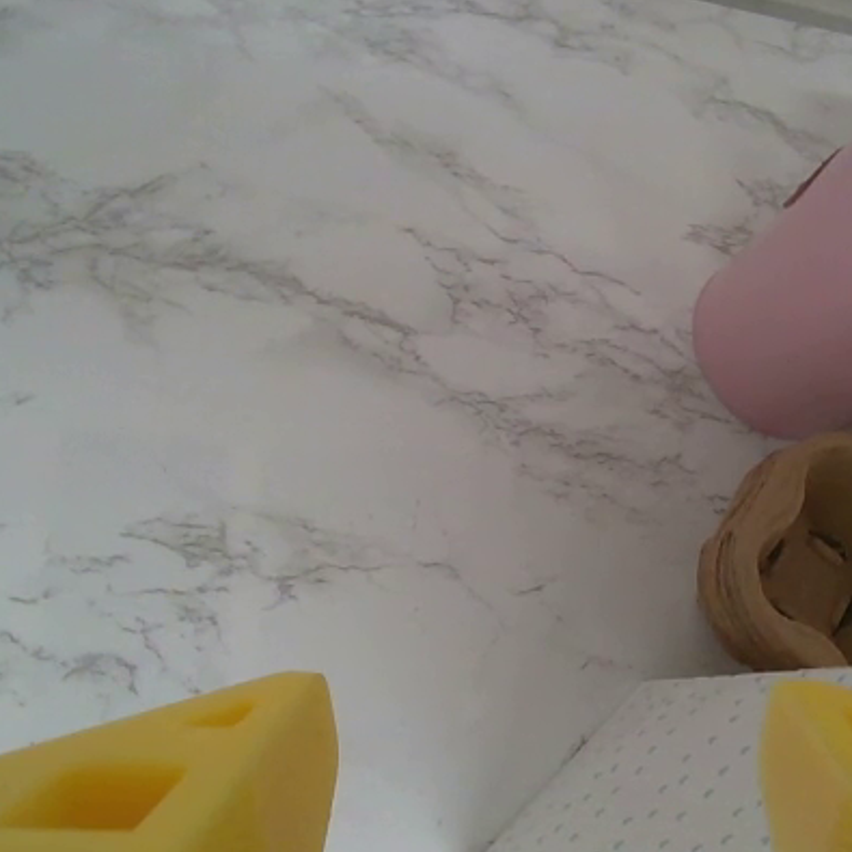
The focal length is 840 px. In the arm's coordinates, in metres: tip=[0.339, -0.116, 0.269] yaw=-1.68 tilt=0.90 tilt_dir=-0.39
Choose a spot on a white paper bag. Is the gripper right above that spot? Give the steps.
White paper bag: pixel (665, 829)
Spot straight below the gripper: (330, 745)
Error right in the picture ≈ 0.086 m
Error up in the picture ≈ -0.022 m
Picture right, in the arm's axes = (cos(yaw), sin(yaw)) = (cos(-1.68), sin(-1.68)) = (-0.109, -0.994)
Picture up, in the arm's axes = (-sin(yaw), cos(yaw)) = (0.994, -0.109)
Move = error right × picture right + error up × picture up = 0.086 × (-0.109, -0.994) + (-0.022) × (0.994, -0.109) = (-0.031, -0.083) m
Target = tip + move = (0.339, -0.116) + (-0.031, -0.083) = (0.308, -0.199) m
Distance to move = √((-0.031)² + (-0.083)²) = 0.089 m
Lined up (within 0.02 m)? 0.089 ≥ 0.02, so no
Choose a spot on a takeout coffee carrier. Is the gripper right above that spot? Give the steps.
Takeout coffee carrier: pixel (837, 581)
Spot straight below the gripper: (330, 745)
Error right in the picture ≈ 0.215 m
Error up in the picture ≈ 0.074 m
Picture right, in the arm's axes = (cos(yaw), sin(yaw)) = (cos(-1.68), sin(-1.68)) = (-0.109, -0.994)
Picture up, in the arm's axes = (-sin(yaw), cos(yaw)) = (0.994, -0.109)
Move = error right × picture right + error up × picture up = 0.215 × (-0.109, -0.994) + 0.074 × (0.994, -0.109) = (0.050, -0.222) m
Target = tip + move = (0.339, -0.116) + (0.050, -0.222) = (0.389, -0.338) m
Distance to move = √(0.050² + (-0.222)²) = 0.228 m
Lined up (within 0.02 m)? 0.228 ≥ 0.02, so no
